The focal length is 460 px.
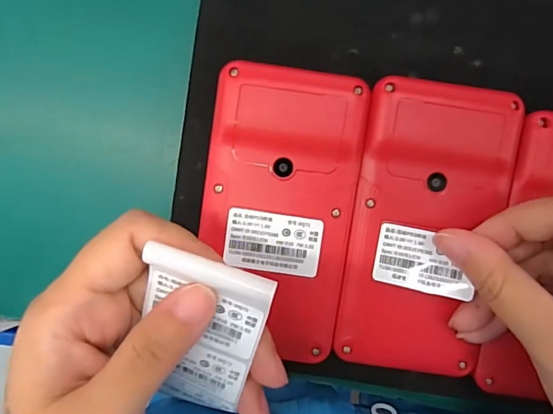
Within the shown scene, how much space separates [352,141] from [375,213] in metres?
0.03

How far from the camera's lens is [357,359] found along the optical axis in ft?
0.65

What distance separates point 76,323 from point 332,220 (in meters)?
0.10

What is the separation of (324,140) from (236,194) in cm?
4.2

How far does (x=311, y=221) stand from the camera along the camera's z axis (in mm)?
190

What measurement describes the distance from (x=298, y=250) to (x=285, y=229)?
0.033 feet

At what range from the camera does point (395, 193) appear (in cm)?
18.9

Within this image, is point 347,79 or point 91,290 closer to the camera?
point 91,290

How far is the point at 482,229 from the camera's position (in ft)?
0.56

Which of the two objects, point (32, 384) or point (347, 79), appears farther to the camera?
point (347, 79)

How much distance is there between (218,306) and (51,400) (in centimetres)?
5.6

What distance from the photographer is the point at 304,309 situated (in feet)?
0.63

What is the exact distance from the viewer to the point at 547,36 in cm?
19.7

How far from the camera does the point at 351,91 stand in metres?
0.18

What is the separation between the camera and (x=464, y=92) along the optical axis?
184 mm

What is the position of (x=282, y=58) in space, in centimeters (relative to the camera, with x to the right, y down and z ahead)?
(0.3, -6.4, 19.8)

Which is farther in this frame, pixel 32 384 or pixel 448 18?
pixel 448 18

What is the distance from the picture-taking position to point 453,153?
0.18 m

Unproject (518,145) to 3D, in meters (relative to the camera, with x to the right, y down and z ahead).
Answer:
(0.099, -0.025, 0.187)

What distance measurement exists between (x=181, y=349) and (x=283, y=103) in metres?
0.10

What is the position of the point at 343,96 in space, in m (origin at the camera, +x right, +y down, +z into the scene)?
(0.027, -0.044, 0.182)
